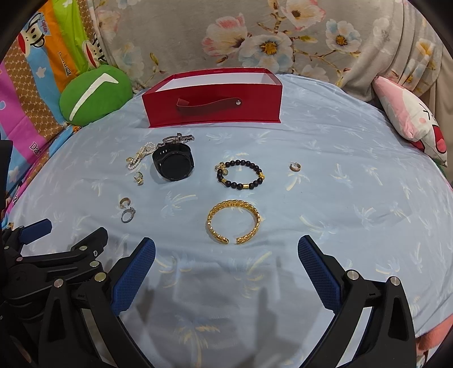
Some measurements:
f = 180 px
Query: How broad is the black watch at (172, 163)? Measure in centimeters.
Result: 5.7 cm.
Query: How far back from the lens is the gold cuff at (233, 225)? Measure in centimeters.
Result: 19.8 cm.
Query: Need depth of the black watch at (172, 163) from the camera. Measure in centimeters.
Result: 23.8 cm.
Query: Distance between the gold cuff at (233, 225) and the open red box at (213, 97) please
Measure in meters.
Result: 0.283 m.
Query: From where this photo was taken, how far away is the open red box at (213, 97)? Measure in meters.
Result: 0.342 m.
